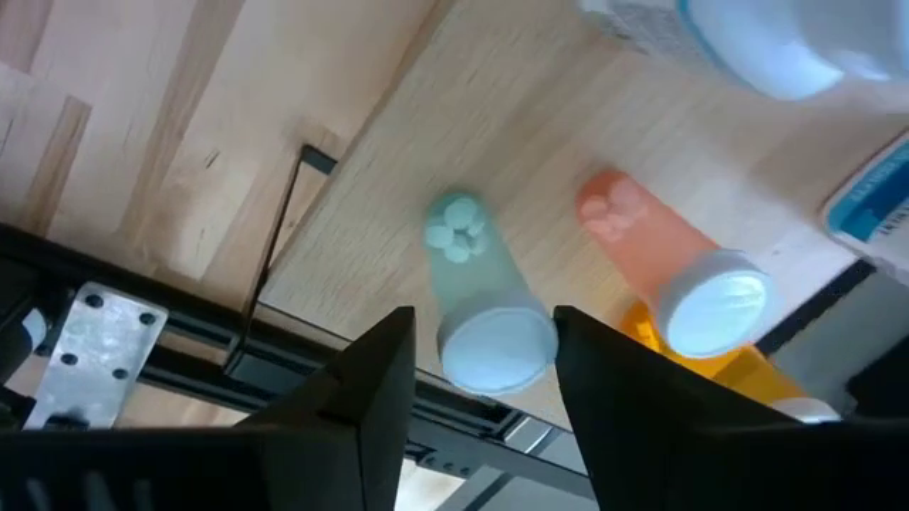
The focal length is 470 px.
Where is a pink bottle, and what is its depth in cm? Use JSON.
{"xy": [705, 291], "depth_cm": 11.2}
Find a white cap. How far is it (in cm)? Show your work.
Position in the image: (497, 331)
Edge pixels: (441, 352), (556, 335)
Apparent size = sqrt((556 - 441)^2 + (352 - 335)^2) = 116 px
Physical size ≈ 2.5 cm
Distance = focal length * physical size / apparent size = 470 * 2.5 / 116 = 10.1 cm
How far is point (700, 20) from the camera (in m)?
0.078
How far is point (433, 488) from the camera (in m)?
0.488
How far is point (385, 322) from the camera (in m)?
0.094
